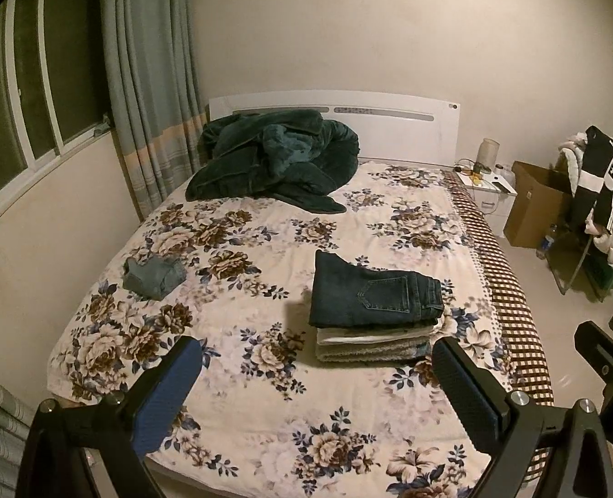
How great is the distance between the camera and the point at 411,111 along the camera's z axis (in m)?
1.664

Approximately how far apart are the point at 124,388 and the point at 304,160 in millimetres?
1290

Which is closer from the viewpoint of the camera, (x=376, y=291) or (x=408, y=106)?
(x=376, y=291)

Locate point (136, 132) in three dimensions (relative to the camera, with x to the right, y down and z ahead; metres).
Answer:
(-0.939, -0.641, 1.236)

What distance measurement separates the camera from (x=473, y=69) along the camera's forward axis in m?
1.397

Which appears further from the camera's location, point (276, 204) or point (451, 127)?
point (451, 127)

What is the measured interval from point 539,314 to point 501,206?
828mm

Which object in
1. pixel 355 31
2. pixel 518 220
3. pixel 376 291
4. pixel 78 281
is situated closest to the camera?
pixel 376 291

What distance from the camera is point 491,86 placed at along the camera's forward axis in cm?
143.7

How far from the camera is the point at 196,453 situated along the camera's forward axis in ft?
1.778

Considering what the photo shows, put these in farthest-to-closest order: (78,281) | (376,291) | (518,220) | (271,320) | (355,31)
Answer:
(518,220), (355,31), (78,281), (271,320), (376,291)

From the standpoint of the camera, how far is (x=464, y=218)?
1.264 metres

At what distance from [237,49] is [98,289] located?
1727 millimetres

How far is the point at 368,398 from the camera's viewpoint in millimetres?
649

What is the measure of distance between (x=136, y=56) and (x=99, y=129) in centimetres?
45.3

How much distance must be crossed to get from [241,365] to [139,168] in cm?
125.9

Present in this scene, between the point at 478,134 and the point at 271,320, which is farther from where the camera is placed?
the point at 478,134

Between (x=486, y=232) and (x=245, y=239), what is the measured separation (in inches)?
44.68

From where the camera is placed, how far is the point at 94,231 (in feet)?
3.862

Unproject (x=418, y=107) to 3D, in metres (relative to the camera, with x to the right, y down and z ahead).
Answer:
(0.754, -0.980, 1.635)

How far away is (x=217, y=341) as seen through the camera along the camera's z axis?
0.789 m

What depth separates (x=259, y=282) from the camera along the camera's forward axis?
97.3 centimetres

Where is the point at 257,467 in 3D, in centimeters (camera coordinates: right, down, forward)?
(-13.0, 53.5, 52.8)
